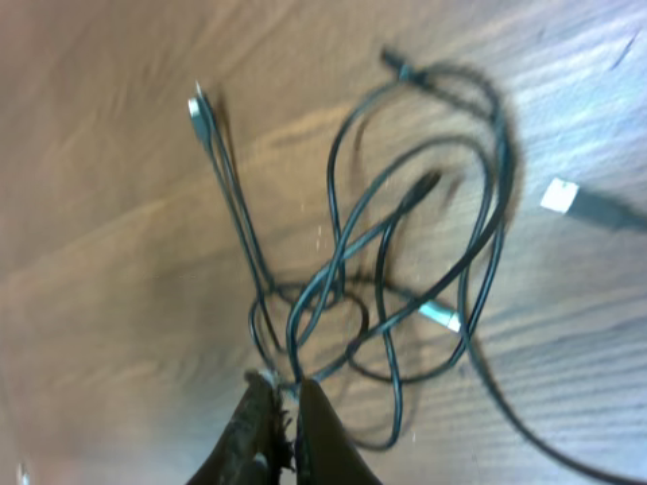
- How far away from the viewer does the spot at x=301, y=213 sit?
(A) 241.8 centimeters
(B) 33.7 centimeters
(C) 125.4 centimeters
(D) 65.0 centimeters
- (B)
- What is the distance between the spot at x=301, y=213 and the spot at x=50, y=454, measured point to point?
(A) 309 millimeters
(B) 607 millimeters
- (B)
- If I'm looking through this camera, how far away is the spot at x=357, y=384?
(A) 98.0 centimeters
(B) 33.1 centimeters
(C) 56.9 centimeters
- (B)
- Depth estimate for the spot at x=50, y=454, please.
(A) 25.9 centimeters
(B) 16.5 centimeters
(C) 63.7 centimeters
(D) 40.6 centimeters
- (C)
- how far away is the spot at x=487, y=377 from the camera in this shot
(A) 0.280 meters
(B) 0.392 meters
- (A)
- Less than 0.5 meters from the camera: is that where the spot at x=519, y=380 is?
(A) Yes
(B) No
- (A)
